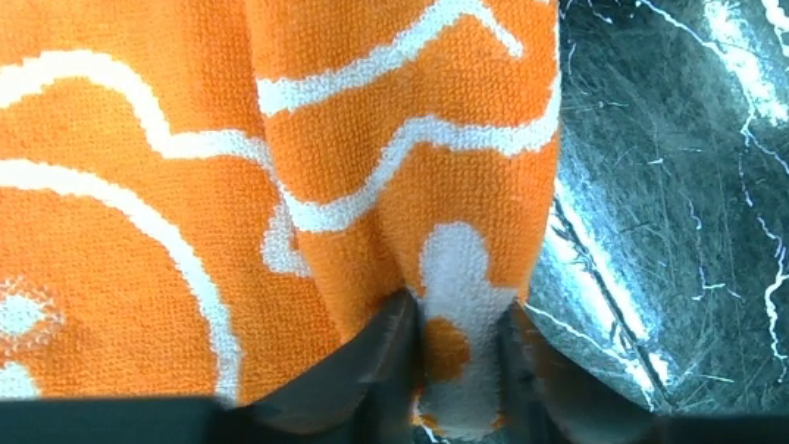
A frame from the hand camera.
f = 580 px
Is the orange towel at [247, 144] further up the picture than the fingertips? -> yep
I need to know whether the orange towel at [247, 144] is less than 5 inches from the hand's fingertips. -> yep
